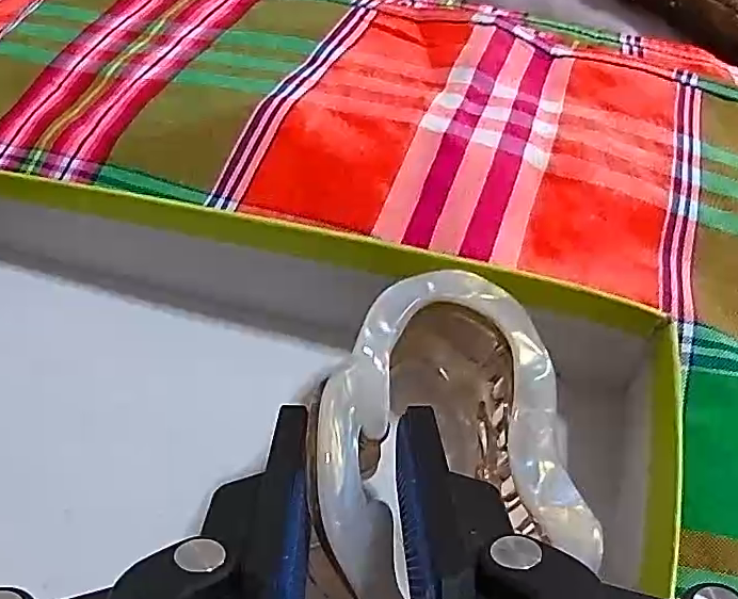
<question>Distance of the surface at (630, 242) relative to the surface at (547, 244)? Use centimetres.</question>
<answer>Estimated: 2.7 cm.</answer>
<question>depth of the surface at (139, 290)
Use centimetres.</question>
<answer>17.6 cm, roughly.</answer>
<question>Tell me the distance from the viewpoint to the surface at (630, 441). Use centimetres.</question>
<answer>The camera is 13.4 cm from the surface at (630, 441).</answer>
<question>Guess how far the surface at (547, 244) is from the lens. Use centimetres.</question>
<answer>Its depth is about 18.2 cm.</answer>
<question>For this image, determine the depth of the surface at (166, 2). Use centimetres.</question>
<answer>The depth is 26.4 cm.</answer>
